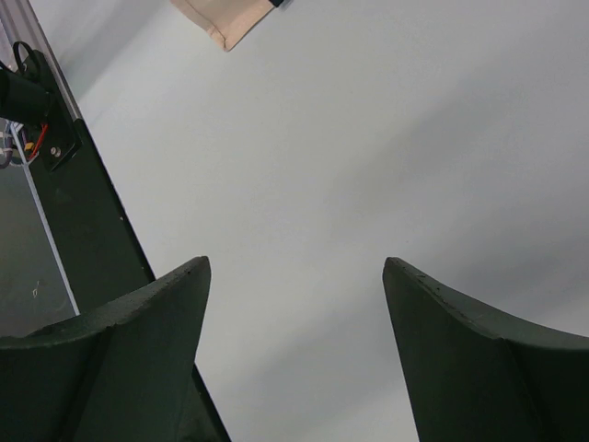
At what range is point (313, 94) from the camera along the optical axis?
36.4 cm

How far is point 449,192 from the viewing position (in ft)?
1.00

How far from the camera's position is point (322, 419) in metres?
0.33

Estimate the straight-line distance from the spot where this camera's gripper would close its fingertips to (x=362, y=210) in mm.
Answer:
195

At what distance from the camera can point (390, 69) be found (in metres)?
0.33

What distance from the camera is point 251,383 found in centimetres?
36.2

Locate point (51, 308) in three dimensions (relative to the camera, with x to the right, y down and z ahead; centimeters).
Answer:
(-33.8, 11.7, 48.7)

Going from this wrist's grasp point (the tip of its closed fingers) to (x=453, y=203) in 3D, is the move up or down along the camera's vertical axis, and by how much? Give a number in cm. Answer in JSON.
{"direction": "up", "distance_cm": 3.3}

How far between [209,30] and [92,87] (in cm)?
21.4

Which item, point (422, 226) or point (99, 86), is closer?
point (422, 226)

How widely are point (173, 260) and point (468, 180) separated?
0.32m

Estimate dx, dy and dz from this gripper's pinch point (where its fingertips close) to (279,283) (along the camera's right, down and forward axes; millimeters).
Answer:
(-18, 43, 210)

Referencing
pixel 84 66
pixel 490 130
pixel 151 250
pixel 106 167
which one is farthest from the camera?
pixel 84 66

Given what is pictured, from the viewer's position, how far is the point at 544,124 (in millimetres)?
281

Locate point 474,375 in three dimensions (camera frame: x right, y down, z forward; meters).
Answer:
(0.037, 0.032, 0.074)

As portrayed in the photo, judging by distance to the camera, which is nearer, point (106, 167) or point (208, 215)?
point (208, 215)

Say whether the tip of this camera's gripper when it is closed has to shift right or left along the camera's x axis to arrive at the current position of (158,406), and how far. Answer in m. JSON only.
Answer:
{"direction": "left", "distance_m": 0.037}

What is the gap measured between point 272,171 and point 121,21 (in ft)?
1.09

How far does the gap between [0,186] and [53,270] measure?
19.5 cm

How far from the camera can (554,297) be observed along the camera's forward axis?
26.8 centimetres

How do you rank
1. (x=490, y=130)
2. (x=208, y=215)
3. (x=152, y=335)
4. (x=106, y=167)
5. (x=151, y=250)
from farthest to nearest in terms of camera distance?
1. (x=106, y=167)
2. (x=151, y=250)
3. (x=208, y=215)
4. (x=490, y=130)
5. (x=152, y=335)

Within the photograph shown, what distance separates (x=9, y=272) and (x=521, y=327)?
66.4 cm

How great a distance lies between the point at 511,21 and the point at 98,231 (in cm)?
50.0

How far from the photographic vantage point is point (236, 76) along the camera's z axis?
40.3 centimetres

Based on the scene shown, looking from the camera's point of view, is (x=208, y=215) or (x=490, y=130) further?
(x=208, y=215)

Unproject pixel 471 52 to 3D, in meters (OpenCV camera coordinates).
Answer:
(0.149, -0.147, 0.307)

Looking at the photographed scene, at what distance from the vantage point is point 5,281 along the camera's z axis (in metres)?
0.53
